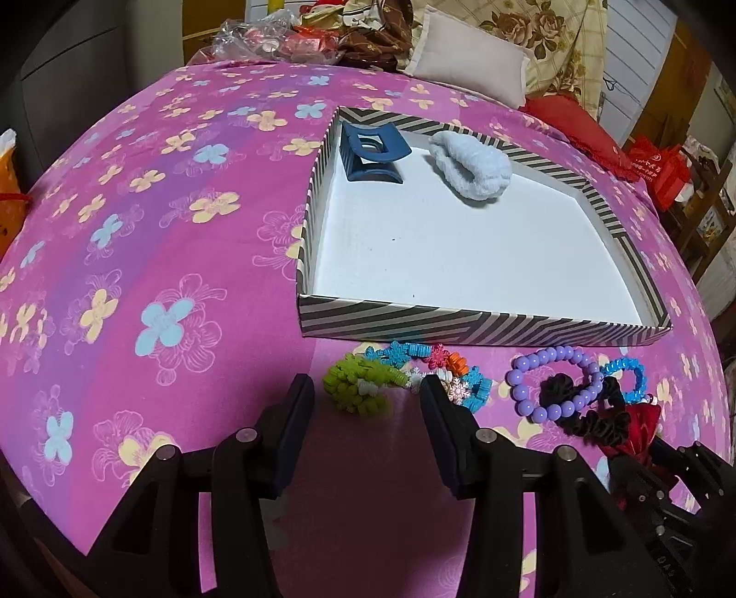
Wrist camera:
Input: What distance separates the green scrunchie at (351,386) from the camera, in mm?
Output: It's about 122 mm away.
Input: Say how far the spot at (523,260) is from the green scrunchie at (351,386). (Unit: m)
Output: Close to 0.163 m.
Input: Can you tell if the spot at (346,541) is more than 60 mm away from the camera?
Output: Yep
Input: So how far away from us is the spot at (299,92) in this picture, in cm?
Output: I'd estimate 34.0 cm.
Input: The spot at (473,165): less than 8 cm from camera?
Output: Nope
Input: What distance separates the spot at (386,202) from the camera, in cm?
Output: It's 19.9 cm away.
